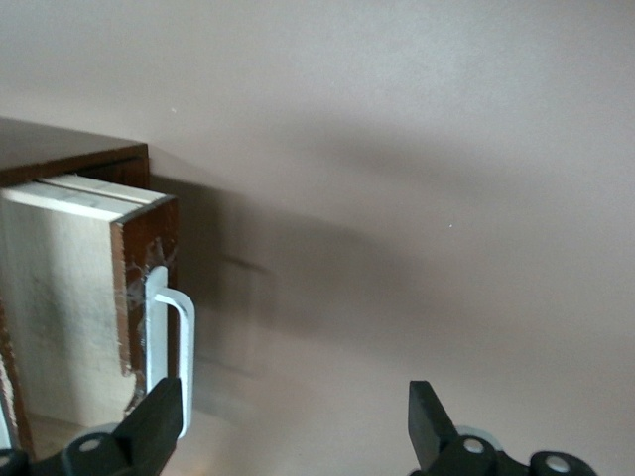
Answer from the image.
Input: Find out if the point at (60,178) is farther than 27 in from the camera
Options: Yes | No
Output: No
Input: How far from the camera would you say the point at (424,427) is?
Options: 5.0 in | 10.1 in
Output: 5.0 in
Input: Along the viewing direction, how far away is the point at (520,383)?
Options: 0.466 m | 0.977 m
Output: 0.466 m
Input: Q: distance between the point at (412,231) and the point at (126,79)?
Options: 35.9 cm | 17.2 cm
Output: 35.9 cm
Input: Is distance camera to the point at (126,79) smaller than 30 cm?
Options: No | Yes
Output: No
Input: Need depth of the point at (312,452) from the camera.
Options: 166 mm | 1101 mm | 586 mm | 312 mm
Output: 586 mm
